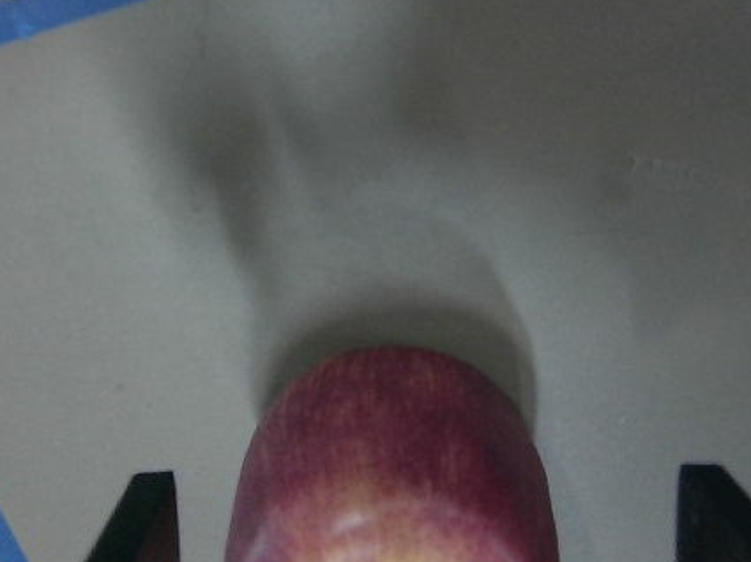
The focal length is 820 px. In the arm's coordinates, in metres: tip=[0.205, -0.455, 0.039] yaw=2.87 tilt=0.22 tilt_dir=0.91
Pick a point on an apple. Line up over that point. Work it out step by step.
Apple: at (394, 497)
Going straight down, the gripper lands at: (421, 486)
Gap right in the picture ≈ -0.005 m
Gap up in the picture ≈ 0.003 m
Picture right, in the arm's axes = (cos(yaw), sin(yaw)) = (cos(2.87), sin(2.87)) = (-0.963, 0.268)
Picture up, in the arm's axes = (-sin(yaw), cos(yaw)) = (-0.268, -0.963)
Move = gap right × picture right + gap up × picture up = -0.005 × (-0.963, 0.268) + 0.003 × (-0.268, -0.963) = (0.004, -0.004) m
Target = tip + move = (0.205, -0.455) + (0.004, -0.004) = (0.209, -0.459) m
Distance to move = √(0.004² + (-0.004)²) = 0.006 m
Lined up to begin with (within 0.02 m)? 0.006 < 0.02, so yes
